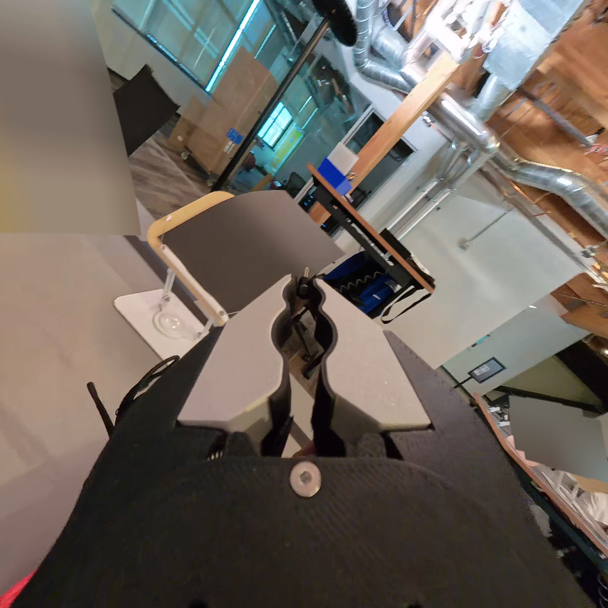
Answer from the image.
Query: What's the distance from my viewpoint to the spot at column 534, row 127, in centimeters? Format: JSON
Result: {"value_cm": 310.1}
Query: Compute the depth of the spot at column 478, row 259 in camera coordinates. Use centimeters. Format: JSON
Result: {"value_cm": 412.0}
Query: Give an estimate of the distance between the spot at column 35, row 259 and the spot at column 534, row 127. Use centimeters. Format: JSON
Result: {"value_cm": 470.1}
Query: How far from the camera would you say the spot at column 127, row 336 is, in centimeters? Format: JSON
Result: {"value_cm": 54.7}
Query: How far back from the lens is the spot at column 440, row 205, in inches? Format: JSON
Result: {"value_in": 163.2}
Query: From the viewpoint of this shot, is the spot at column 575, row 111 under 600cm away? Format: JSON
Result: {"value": true}
